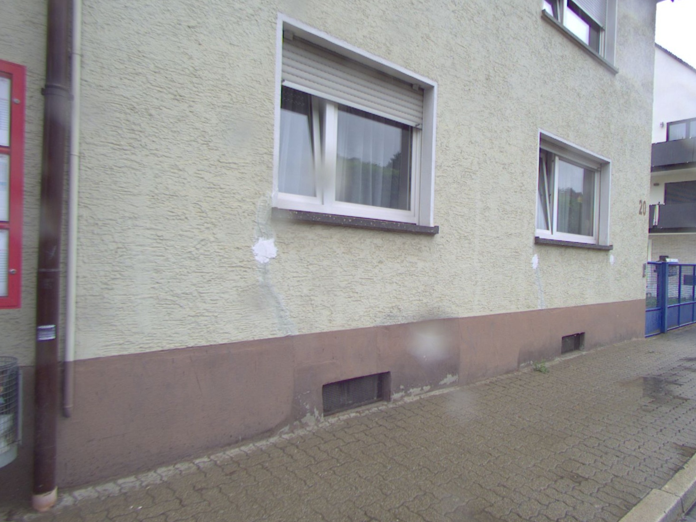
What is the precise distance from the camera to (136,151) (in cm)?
292

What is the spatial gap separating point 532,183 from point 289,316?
3.90 meters

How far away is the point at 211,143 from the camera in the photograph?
321cm

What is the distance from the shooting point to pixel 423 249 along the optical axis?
4.60m

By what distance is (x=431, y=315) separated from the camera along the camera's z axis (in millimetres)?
4669

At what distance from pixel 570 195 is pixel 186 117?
6.62m

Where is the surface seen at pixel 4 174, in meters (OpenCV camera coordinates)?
(-1.55, -0.38, 2.21)

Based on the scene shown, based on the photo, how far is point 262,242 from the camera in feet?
11.4

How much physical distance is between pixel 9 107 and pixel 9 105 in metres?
0.01

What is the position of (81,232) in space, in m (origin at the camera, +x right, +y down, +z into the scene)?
(-1.50, -0.15, 2.73)

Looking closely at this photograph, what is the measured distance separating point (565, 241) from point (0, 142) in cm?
620

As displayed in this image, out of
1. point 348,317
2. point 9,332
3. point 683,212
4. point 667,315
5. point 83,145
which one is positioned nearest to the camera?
point 9,332

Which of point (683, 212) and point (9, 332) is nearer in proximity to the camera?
point (9, 332)

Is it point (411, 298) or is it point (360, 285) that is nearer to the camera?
point (360, 285)

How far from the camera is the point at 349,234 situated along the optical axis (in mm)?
3963

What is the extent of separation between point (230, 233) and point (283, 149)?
44.2 inches

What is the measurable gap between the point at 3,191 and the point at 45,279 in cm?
50

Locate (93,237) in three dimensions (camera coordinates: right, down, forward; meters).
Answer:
(-1.46, -0.13, 2.78)

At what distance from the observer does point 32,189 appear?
2600mm

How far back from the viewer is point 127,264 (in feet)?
9.48

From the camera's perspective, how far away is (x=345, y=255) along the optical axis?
3.99 m

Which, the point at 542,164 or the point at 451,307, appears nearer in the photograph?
the point at 451,307

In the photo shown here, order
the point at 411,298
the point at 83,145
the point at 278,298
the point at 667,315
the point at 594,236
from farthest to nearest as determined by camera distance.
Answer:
the point at 667,315 > the point at 594,236 > the point at 411,298 > the point at 278,298 > the point at 83,145
